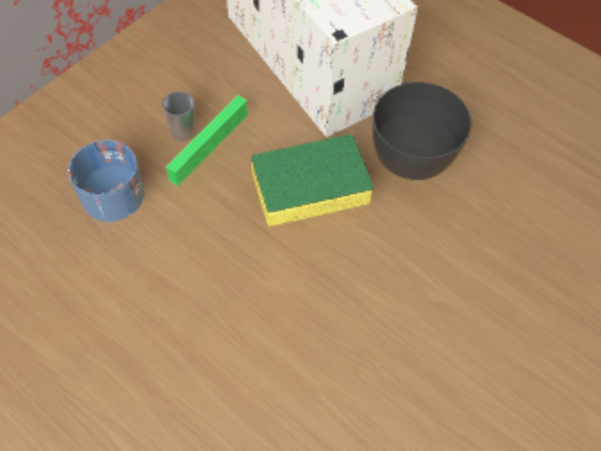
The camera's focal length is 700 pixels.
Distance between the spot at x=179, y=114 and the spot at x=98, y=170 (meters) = 0.11
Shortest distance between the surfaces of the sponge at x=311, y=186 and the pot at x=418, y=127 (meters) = 0.02
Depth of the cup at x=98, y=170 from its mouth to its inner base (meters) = 0.04
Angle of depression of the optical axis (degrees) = 58
